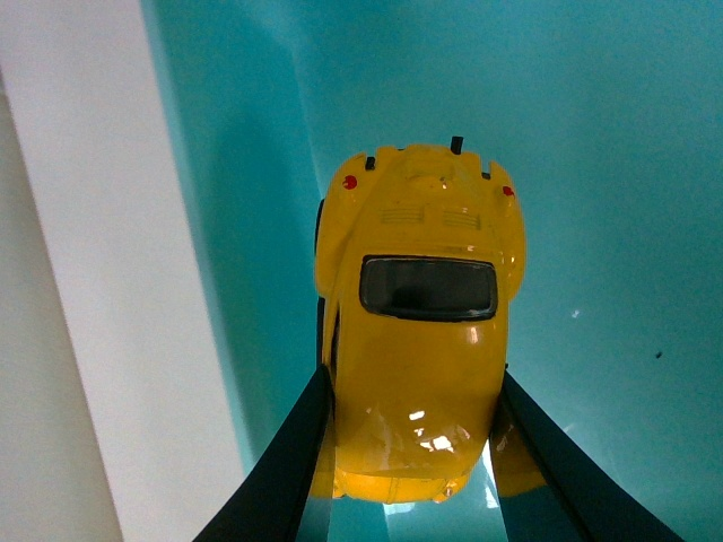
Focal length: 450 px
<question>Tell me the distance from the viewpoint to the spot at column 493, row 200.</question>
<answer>~9.5 centimeters</answer>
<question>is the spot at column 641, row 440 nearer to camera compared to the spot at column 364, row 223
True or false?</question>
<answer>False</answer>
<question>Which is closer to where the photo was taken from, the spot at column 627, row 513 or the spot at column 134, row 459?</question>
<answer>The spot at column 627, row 513</answer>
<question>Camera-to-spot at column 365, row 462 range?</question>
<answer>~8.8 centimeters</answer>
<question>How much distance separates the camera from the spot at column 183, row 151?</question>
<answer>~13.8 centimeters</answer>
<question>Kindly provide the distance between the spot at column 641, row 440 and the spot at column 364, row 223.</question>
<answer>~19.2 centimeters</answer>
